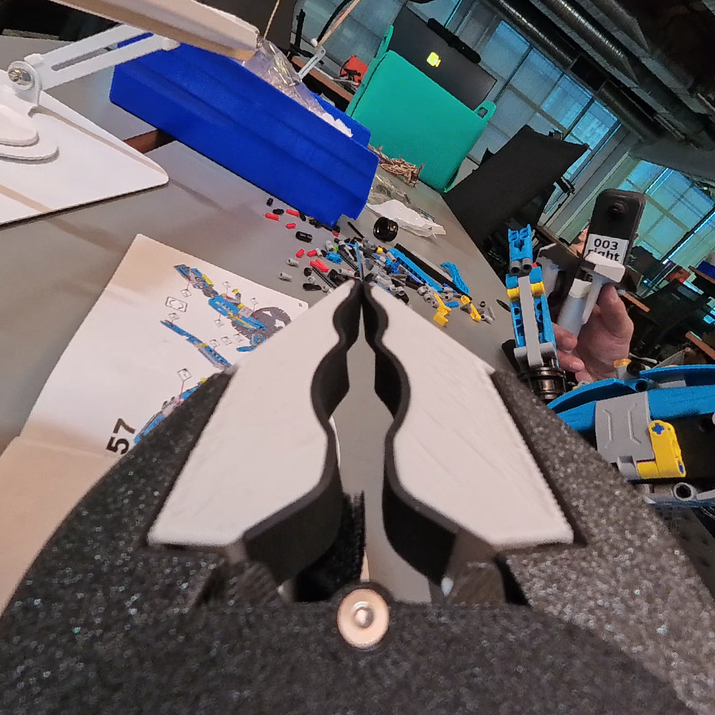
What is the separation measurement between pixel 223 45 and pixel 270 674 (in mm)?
379

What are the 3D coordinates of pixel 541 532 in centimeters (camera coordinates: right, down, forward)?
(2.7, 2.5, 6.6)

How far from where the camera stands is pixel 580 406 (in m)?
0.232

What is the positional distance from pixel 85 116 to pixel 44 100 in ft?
0.113

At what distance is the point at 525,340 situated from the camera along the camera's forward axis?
28.7cm

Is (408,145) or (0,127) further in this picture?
(408,145)

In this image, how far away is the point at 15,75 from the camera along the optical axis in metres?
0.325

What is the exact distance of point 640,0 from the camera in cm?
439.0

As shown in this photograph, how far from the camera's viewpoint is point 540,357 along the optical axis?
0.277m

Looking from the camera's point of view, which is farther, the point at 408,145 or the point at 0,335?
the point at 408,145

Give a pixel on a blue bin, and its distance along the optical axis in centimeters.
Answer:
(239, 124), 45.9 centimeters

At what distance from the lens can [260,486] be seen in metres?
0.073

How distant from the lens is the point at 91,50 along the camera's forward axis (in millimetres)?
316

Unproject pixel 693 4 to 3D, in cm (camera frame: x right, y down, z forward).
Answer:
(326.8, -344.0, 401.7)

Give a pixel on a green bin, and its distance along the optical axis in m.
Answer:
(413,124), 1.363 m

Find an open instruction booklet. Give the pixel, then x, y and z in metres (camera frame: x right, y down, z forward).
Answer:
(204, 314), at (-0.091, -0.028, 0.270)

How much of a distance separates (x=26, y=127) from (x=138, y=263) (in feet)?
0.442

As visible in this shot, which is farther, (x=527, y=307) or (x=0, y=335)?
(x=527, y=307)

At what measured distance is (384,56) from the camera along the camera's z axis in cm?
129.2
